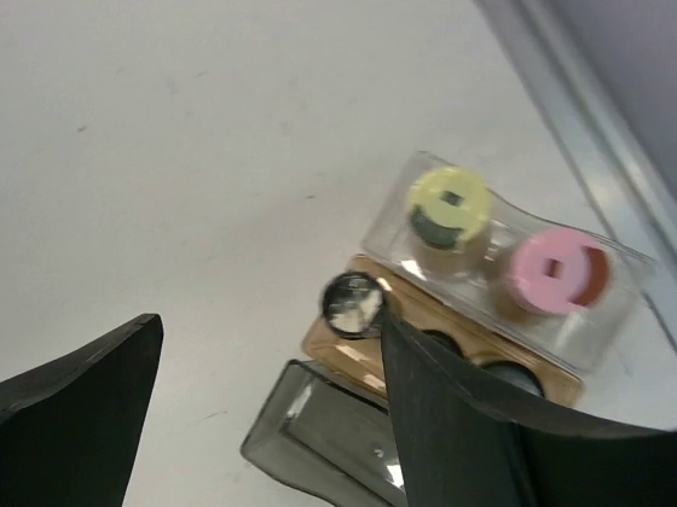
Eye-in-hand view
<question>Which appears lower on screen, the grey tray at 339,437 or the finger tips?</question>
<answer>The grey tray at 339,437.</answer>
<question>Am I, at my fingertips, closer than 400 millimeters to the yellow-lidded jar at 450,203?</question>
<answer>Yep.</answer>
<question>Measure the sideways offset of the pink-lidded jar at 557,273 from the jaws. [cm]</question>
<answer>Right by 14.7 centimeters.</answer>
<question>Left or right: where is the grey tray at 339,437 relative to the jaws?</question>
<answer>Right.</answer>
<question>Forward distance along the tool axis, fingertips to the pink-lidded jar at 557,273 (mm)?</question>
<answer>75 millimeters.</answer>
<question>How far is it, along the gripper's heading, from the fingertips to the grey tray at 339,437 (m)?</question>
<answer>0.055 meters.</answer>
